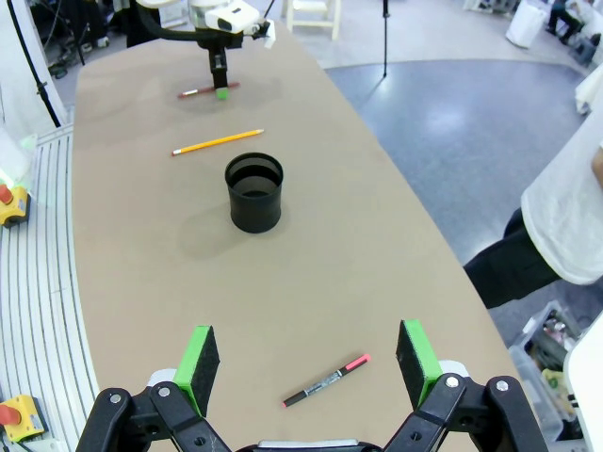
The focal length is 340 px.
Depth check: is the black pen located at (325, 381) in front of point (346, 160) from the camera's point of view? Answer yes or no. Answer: yes
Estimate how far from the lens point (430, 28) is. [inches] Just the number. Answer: 116.6
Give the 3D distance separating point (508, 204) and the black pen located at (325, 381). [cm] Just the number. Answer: 195.7
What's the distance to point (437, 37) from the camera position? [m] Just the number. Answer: 2.866
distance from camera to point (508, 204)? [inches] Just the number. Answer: 73.7
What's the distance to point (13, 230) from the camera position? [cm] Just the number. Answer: 62.2
